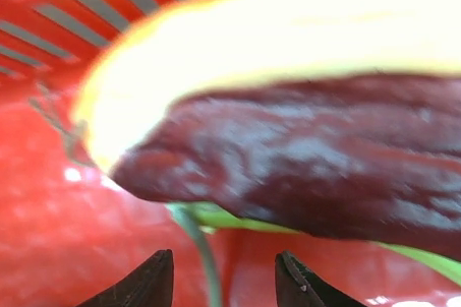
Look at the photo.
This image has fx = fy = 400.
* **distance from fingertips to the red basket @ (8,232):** 126 mm
